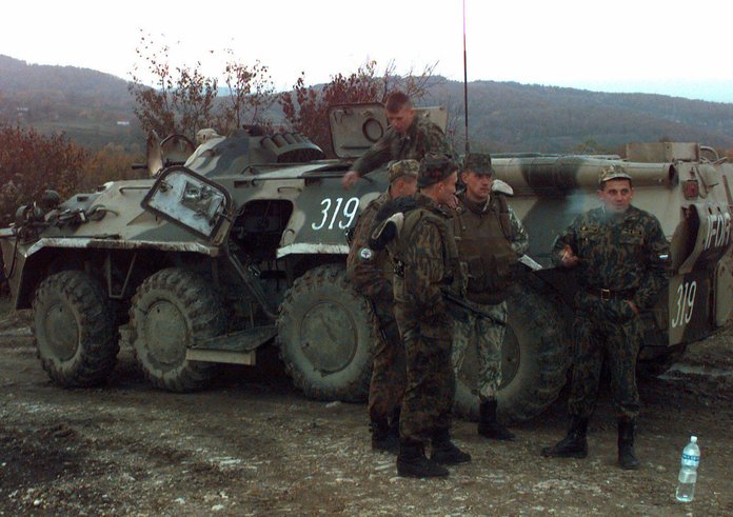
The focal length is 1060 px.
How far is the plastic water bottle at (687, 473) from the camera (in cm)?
521.9
